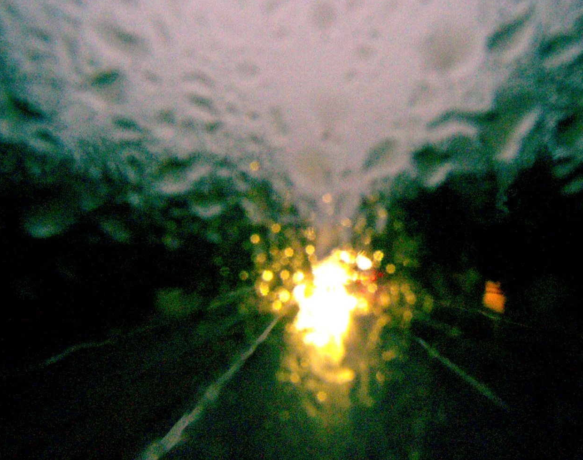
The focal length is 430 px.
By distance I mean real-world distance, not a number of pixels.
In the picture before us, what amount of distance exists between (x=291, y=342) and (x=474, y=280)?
28.3 metres

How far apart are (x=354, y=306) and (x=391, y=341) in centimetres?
836

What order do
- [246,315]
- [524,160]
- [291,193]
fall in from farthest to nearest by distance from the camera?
[291,193] > [524,160] > [246,315]

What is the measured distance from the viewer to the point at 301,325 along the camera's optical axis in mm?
12155

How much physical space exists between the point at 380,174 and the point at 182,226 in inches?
2138

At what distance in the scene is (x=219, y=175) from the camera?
70106 millimetres

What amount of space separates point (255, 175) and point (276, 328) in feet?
189

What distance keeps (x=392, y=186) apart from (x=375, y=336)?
224 ft

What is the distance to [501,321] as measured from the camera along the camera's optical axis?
12049 mm

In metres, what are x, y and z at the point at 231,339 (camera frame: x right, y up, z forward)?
(-1.50, -2.74, 10.69)

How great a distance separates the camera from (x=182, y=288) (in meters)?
26.9

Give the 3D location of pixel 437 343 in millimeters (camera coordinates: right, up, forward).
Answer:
(3094, -2392, 8678)

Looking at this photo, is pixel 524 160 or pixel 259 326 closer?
pixel 259 326

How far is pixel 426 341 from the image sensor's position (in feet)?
28.8

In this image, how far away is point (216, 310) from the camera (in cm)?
1959

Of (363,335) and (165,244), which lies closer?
(363,335)

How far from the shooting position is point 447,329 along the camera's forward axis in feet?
34.4

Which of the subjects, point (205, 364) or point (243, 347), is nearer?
point (205, 364)

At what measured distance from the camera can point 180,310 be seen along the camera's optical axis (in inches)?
833

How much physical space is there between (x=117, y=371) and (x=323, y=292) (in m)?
24.7

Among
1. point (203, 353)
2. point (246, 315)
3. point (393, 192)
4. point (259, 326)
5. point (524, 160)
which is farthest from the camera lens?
point (393, 192)

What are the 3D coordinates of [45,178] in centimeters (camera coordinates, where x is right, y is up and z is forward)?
(-820, 169, 1527)

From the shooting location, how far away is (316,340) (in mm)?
9823
